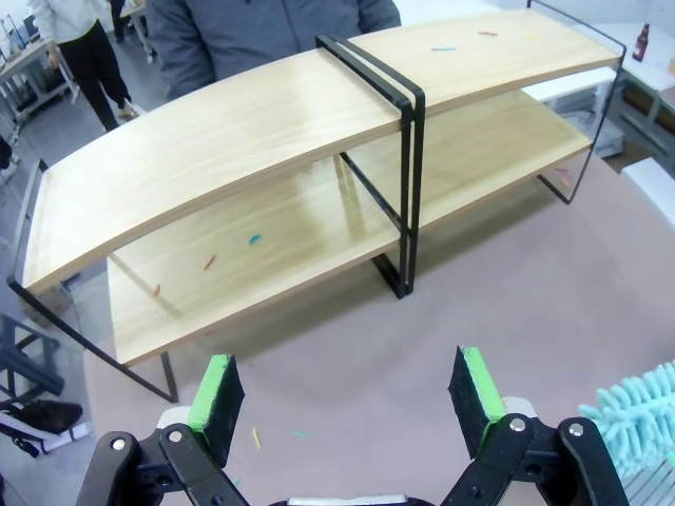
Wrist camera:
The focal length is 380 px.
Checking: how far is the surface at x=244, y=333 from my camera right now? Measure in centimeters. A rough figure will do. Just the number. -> 60
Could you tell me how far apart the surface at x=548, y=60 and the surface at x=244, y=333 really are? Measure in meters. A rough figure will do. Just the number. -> 0.60
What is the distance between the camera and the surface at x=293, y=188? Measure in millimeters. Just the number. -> 554
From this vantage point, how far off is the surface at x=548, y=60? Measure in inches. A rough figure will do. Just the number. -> 15
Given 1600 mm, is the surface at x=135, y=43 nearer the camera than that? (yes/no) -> no
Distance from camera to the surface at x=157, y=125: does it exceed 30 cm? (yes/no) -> yes
